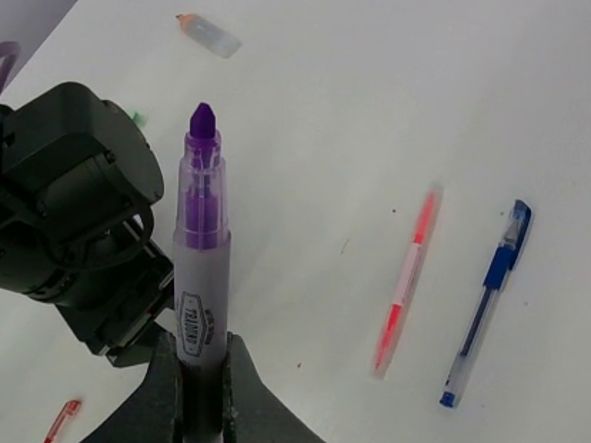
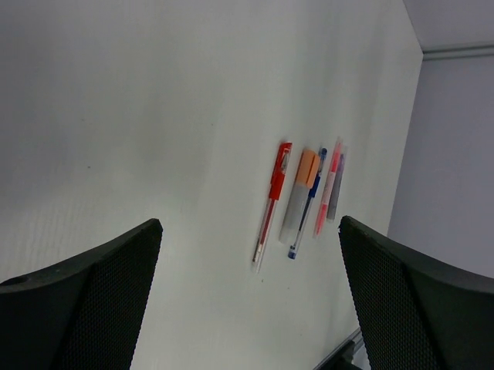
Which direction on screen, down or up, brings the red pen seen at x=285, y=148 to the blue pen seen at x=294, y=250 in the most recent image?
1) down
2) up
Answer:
1
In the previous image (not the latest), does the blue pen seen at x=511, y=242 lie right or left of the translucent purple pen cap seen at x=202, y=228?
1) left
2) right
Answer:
2
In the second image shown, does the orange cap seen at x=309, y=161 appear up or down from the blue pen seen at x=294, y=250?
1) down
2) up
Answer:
2
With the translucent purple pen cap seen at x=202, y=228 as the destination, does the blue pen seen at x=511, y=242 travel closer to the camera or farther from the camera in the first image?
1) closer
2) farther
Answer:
1
